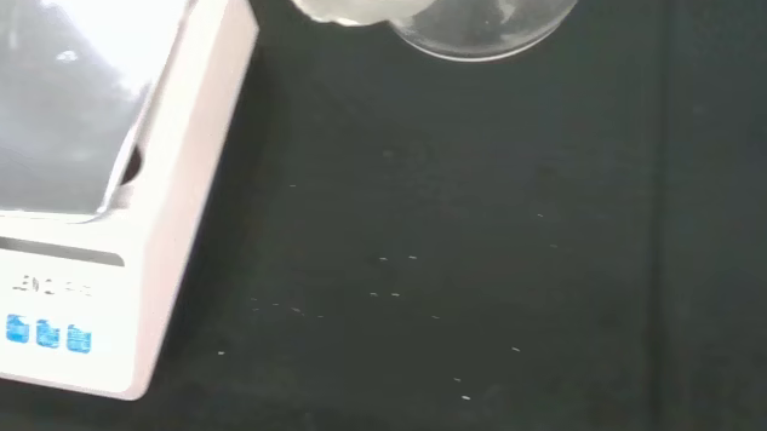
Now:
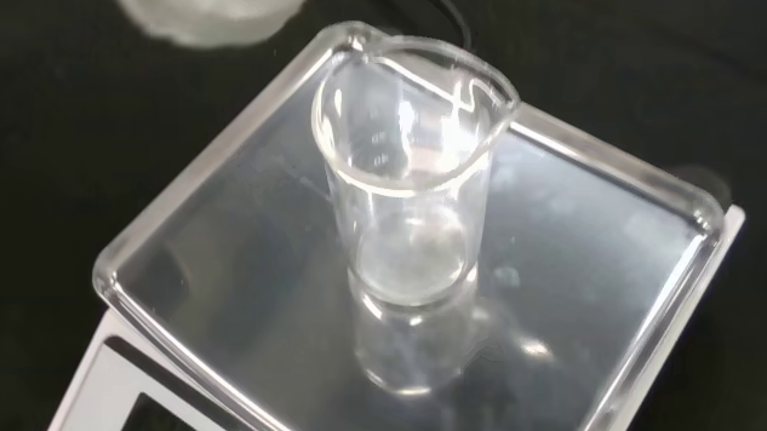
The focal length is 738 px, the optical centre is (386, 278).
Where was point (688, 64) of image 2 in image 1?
out of view
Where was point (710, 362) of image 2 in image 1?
[276, 86]
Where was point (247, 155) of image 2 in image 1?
out of view
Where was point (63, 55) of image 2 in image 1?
out of view
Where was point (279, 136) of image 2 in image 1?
out of view
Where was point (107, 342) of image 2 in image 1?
out of view
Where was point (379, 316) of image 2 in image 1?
out of view
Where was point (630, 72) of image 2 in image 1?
out of view
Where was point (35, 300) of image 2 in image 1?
out of view
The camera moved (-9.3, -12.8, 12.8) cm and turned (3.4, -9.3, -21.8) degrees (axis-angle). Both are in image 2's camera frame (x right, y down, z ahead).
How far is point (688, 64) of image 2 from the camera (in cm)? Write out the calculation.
In image 1: out of view, so can't triangulate
Depth ≈ 39.9 cm
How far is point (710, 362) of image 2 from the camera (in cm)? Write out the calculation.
In image 1: (276, 86)
Lens distortion: small
Without the rotation = (276, 86) rotated by (-3.4, 9.3, 21.8) degrees = (464, 128)
Disparity in x = 464 - 710 = -246 px
Pixels from centre = 464 - 386 = 78 px
Depth = (focal length * move right - pixels from centre * move ahead) / disparity = (738 * (-9.3) - 78 * 12.8) / (-246) = (-6863.4 - 998.4) / (-246) = -7861.8 / (-246) = 32.0 cm
